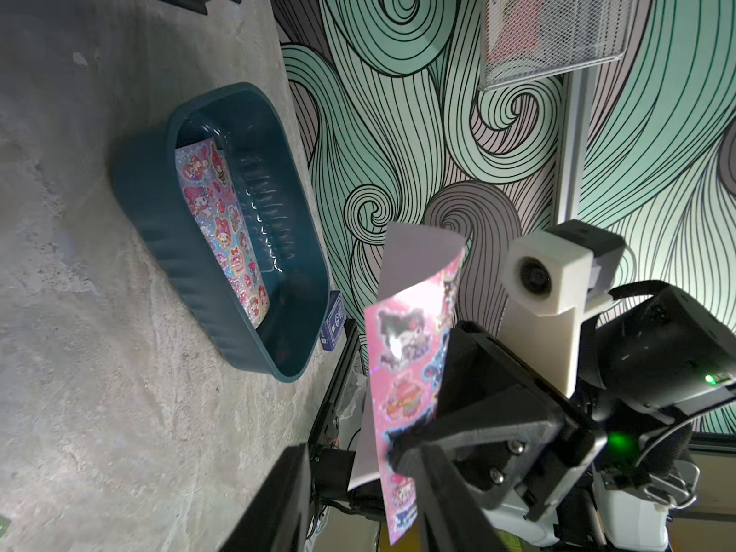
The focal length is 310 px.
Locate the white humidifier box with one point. Not in frame.
